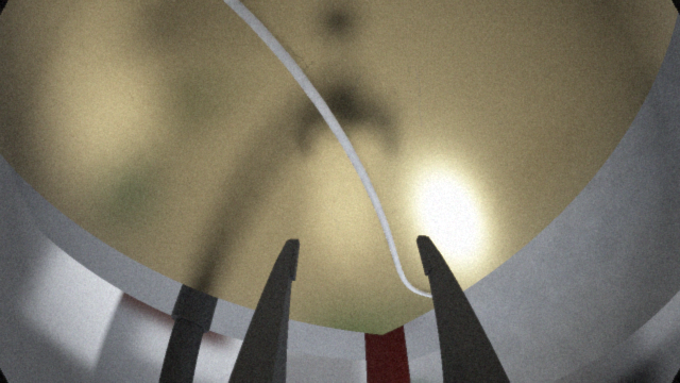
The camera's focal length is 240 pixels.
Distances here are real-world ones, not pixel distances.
pixel 398,36 / pixel 469,184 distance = 0.12 metres
pixel 469,184 z-depth = 0.17 metres
nearer item, pixel 328,257 vs pixel 492,40 = pixel 492,40
distance camera to pixel 337,255 = 0.23 metres
depth to pixel 398,36 = 0.11 metres
pixel 492,264 z-depth = 0.25 metres
pixel 420,220 depth estimate = 0.20 metres
